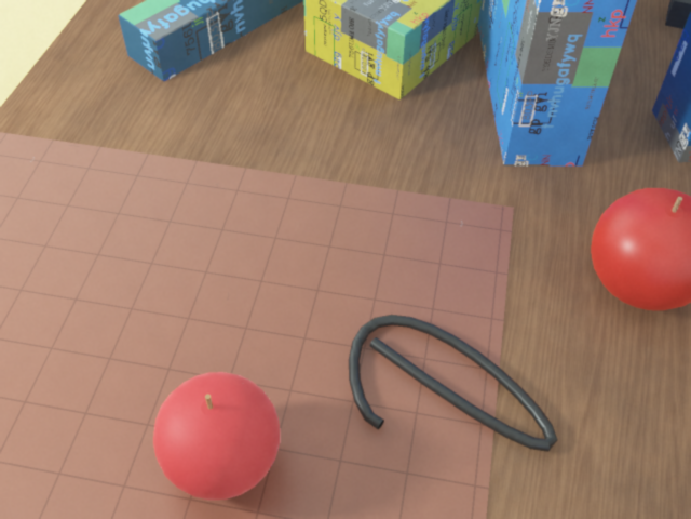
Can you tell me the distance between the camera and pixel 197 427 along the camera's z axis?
38.1cm

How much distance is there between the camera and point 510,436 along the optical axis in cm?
43.6

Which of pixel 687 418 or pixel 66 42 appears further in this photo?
pixel 66 42

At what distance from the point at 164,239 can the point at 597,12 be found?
30.0 centimetres

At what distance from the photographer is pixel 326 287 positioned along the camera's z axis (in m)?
0.504

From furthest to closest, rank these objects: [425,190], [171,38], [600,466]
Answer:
[171,38], [425,190], [600,466]

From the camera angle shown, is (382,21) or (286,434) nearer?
(286,434)

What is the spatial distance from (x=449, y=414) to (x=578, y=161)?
0.726 feet

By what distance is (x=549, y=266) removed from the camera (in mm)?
516

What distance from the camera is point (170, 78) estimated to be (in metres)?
0.628

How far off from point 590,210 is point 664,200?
0.087m

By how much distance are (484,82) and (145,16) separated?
0.263 metres

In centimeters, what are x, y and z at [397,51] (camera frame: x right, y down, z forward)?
(3.8, -14.9, 58.3)

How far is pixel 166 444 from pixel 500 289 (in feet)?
0.745

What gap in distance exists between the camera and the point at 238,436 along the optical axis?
0.382 meters

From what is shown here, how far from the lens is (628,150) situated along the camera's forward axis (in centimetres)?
58.3

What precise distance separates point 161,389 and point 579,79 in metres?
0.318

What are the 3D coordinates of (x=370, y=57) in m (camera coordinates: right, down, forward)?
(0.019, -0.150, 0.606)

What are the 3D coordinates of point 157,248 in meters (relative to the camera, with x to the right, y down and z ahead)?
(-0.121, -0.007, 0.522)

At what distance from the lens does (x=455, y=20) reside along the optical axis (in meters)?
0.620

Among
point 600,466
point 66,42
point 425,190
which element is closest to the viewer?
point 600,466

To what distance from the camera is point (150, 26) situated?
1.989 feet
